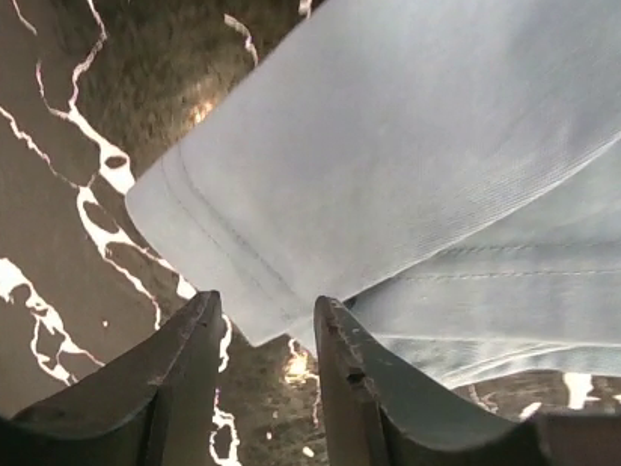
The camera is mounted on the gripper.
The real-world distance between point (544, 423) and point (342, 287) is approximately 12.1cm.
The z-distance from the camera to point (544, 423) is 4.0cm.
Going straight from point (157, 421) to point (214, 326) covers 6.9cm.
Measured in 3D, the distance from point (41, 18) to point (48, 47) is 0.8cm.
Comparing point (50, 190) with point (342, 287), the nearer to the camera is point (342, 287).
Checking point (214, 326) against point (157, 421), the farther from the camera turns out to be point (214, 326).
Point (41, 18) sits 17.0cm from the camera.
